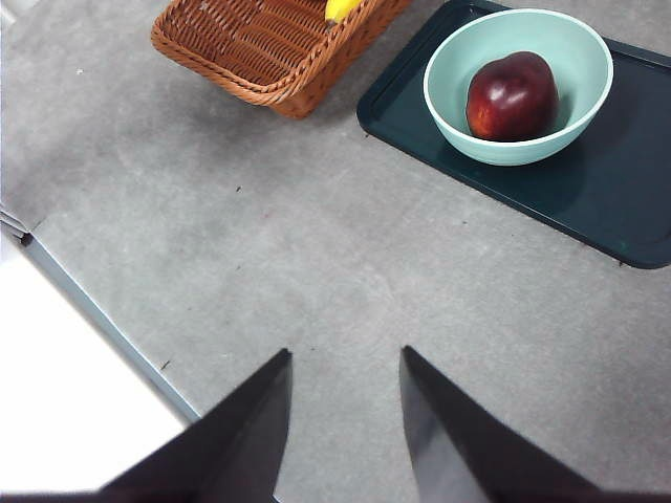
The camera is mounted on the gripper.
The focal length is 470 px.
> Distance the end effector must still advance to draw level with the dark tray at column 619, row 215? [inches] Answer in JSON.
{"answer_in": 7.8}
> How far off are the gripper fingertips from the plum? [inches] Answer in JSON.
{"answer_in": 10.0}
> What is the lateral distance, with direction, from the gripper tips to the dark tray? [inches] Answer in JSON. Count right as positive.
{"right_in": 7.2}
